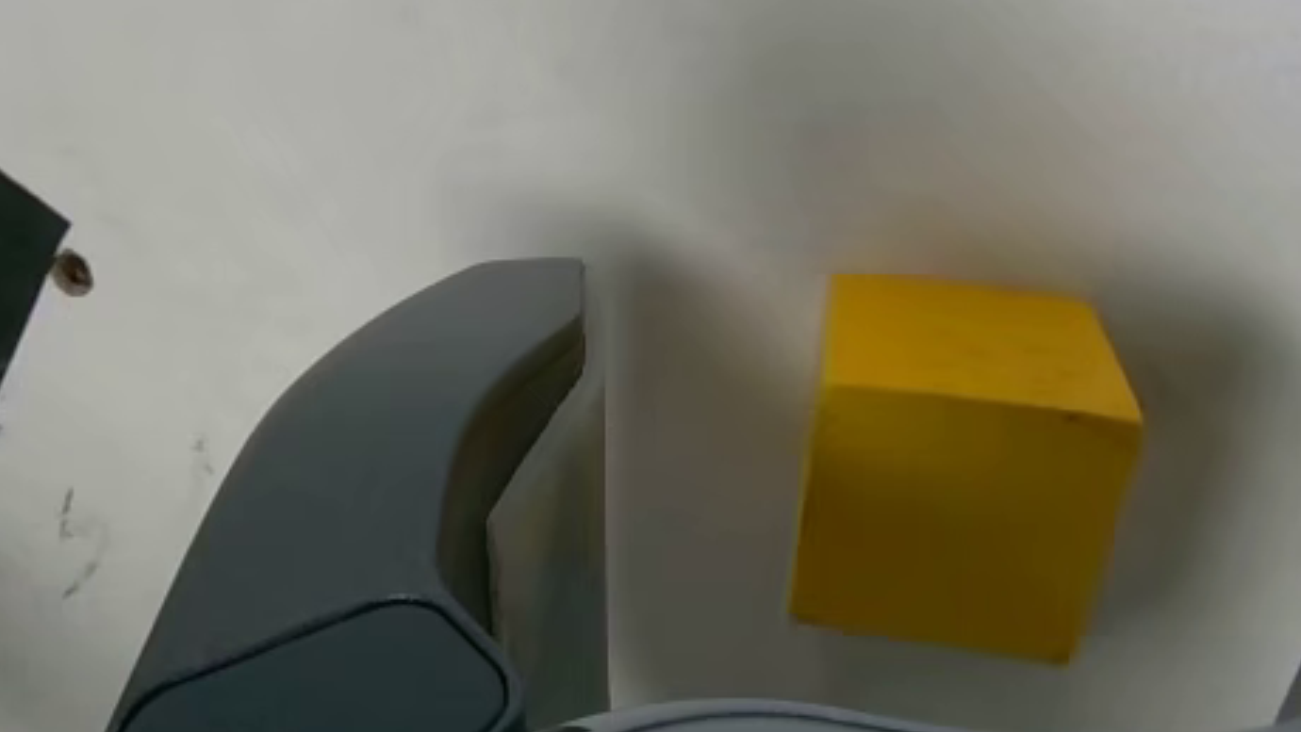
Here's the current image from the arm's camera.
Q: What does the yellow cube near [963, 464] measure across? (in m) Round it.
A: 0.04 m or so.
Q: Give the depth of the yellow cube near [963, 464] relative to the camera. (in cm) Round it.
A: Depth: 14 cm.
